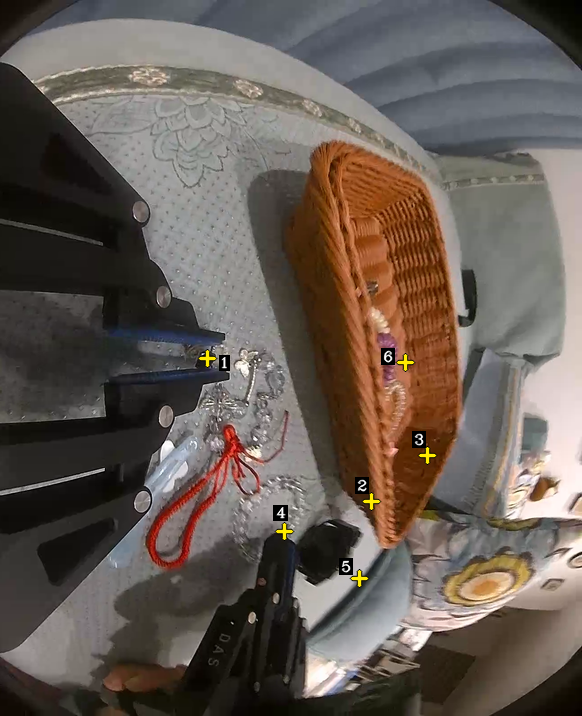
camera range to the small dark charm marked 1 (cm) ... 13.3
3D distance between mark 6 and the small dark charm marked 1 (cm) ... 22.3
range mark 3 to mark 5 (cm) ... 26.6
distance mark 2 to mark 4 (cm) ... 7.1
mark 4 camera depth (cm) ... 17.9
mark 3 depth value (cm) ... 25.9
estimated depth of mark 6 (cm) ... 27.9
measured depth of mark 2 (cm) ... 16.0
